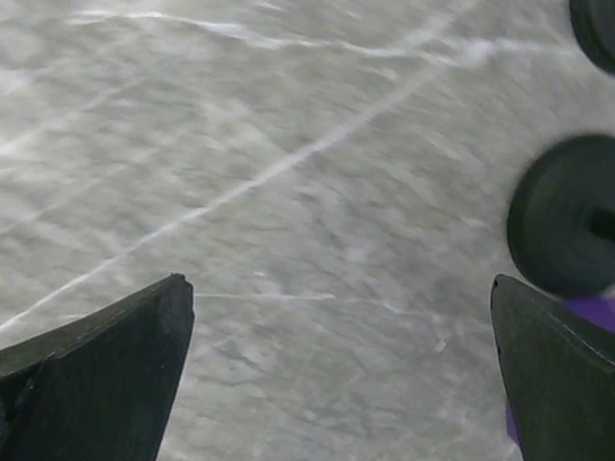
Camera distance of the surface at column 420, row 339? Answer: ~33.7 cm
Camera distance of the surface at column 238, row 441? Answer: ~33.6 cm
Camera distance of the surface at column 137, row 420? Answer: ~11.7 cm
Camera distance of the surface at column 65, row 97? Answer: ~27.1 cm
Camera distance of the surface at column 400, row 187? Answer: ~30.9 cm
